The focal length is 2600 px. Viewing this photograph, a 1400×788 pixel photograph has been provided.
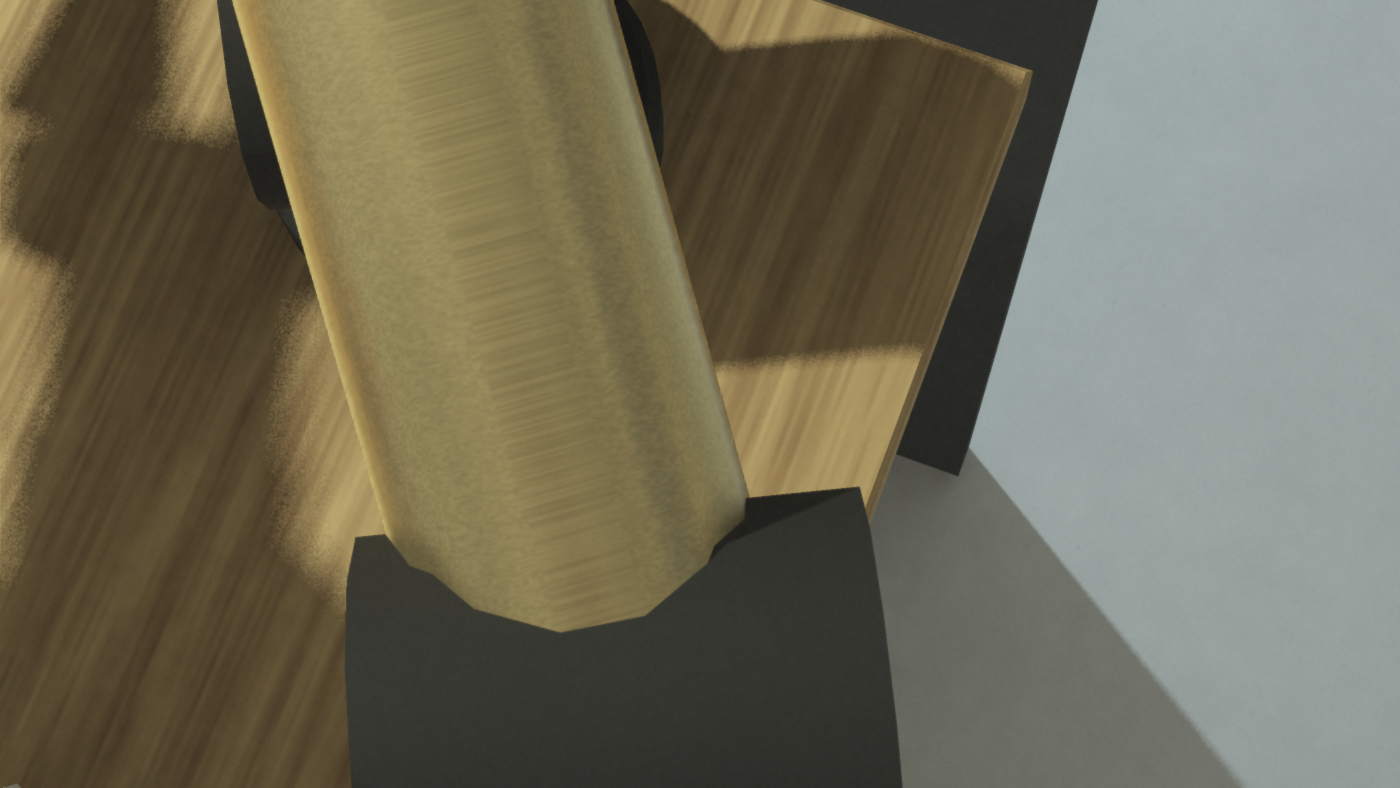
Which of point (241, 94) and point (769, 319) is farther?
point (769, 319)

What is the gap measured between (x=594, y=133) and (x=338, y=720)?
340 mm

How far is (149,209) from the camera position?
0.874 meters

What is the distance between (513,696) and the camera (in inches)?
20.77

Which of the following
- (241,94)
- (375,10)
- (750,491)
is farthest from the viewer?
(750,491)

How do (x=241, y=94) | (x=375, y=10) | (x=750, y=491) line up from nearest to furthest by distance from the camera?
1. (x=375, y=10)
2. (x=241, y=94)
3. (x=750, y=491)

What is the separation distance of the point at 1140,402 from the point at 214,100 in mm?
850

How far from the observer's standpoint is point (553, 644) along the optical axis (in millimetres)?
531

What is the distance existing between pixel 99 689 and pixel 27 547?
0.175 feet

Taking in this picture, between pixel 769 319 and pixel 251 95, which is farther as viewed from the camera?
pixel 769 319

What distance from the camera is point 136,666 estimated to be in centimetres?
83.0

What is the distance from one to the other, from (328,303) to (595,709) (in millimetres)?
104

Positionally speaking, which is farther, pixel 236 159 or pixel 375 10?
pixel 236 159

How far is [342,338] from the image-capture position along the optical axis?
1.798 feet

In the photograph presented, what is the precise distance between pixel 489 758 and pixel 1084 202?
1171 mm

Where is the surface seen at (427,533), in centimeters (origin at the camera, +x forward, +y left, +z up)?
(54.3, 5.7, -2.9)

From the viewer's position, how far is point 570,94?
1.749 feet

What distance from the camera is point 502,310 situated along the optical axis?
0.528 metres

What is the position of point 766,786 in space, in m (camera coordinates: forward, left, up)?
(0.525, -0.013, -0.079)

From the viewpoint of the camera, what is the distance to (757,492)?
841 millimetres

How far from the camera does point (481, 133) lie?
0.525m

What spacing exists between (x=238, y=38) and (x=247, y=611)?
0.197 m

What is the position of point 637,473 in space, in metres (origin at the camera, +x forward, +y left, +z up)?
(0.536, 0.013, -0.016)
